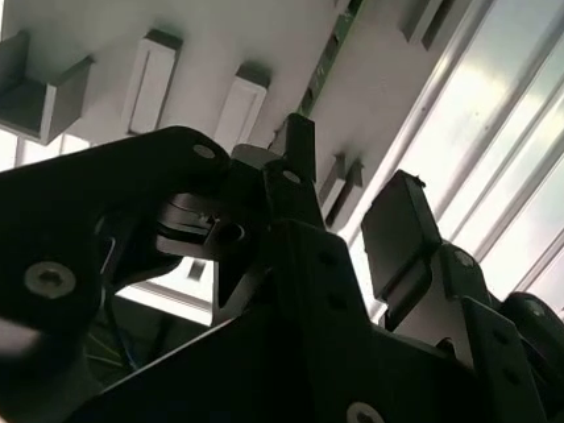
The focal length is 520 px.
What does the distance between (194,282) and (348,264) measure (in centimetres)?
27.6

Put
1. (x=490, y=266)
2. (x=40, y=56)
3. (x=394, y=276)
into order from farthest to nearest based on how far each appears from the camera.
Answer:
(x=490, y=266)
(x=40, y=56)
(x=394, y=276)

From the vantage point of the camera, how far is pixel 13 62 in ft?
0.860

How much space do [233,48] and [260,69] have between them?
0.016 meters

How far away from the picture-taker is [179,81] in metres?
0.270

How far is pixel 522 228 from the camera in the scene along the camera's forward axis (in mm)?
308

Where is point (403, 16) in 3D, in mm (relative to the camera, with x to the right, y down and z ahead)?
(58, -93, 242)

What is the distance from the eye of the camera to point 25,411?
66 mm

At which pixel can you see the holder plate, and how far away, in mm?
(210,3), 247 mm

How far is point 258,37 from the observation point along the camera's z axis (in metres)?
0.254

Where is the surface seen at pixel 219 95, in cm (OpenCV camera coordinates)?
(-3.2, -6.0, 27.2)

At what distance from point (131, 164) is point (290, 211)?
0.107 feet

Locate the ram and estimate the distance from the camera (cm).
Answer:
[339,36], 24.7 cm

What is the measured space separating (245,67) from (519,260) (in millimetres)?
205

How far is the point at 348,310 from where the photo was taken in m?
0.083

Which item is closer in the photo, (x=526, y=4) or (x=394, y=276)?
(x=394, y=276)

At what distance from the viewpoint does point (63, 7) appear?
25.6 centimetres

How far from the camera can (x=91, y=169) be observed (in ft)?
0.310
